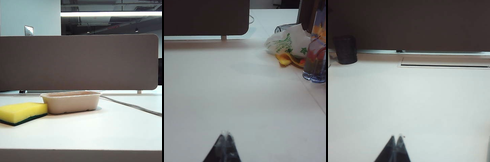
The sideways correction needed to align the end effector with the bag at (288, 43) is 5.9 inches to the right.
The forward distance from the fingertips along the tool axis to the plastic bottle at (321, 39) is 11.0 inches.
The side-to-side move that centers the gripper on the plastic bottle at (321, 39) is 7.3 inches to the right.
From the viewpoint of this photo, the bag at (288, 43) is 19.2 inches away.
